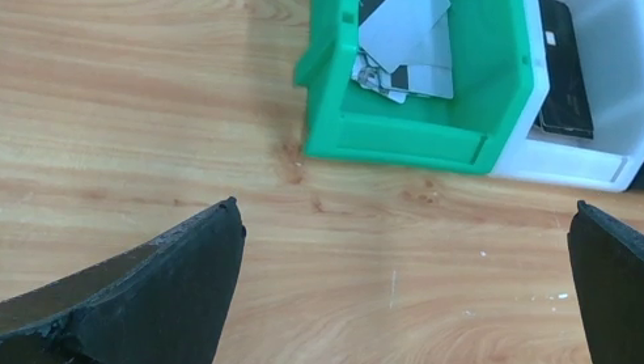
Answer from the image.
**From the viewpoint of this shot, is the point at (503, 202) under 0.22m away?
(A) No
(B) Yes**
A

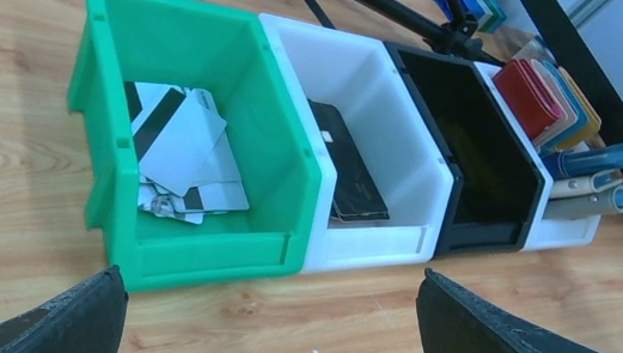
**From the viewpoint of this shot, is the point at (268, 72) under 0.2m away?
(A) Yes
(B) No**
B

